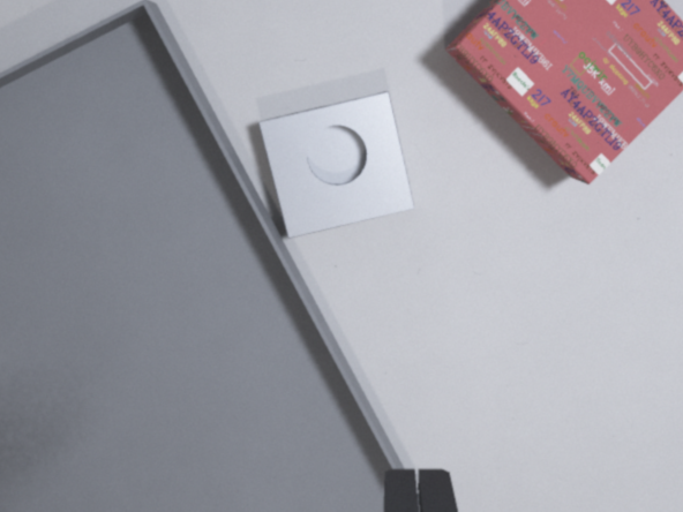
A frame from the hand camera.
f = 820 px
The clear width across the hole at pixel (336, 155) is 1.1 inches.
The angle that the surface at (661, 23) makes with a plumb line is 90 deg.
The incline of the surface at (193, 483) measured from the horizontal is 0 deg.
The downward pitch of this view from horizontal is 78 deg.
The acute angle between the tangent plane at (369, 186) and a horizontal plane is 0 deg.
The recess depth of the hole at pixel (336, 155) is 0.3 inches.
